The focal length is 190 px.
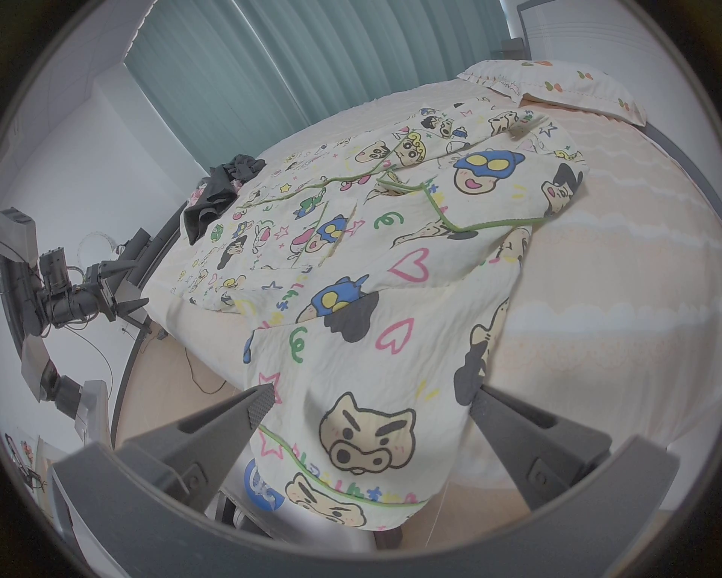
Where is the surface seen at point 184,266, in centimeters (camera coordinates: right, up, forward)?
(-45.3, 5.9, 39.2)

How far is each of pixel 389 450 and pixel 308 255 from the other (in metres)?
0.156

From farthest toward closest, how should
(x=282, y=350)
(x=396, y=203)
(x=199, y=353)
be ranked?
(x=199, y=353)
(x=396, y=203)
(x=282, y=350)

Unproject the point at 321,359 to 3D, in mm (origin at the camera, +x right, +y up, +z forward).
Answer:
(-23, -40, 107)

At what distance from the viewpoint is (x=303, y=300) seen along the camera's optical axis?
0.454 feet

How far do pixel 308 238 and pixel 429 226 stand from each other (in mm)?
120

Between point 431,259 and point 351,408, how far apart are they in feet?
0.291

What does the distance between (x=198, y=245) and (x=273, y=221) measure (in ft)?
1.255

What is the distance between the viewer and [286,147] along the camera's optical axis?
0.796 metres

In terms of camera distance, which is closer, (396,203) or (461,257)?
(461,257)

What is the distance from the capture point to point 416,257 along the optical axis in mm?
109

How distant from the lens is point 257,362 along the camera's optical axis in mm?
123

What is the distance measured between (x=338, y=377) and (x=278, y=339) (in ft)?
0.181

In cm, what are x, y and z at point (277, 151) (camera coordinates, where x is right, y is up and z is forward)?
(-45.2, 74.9, 86.9)

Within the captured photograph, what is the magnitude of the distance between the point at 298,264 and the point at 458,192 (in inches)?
5.57

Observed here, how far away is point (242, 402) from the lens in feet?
0.213

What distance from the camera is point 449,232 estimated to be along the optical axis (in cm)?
11.0

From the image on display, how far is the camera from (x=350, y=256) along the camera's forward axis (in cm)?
14.3

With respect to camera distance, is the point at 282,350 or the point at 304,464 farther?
the point at 282,350

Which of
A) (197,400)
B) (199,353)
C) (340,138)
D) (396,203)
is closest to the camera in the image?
(396,203)

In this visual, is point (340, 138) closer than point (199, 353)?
No

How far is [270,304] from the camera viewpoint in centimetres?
15.1

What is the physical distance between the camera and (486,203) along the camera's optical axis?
0.103 meters
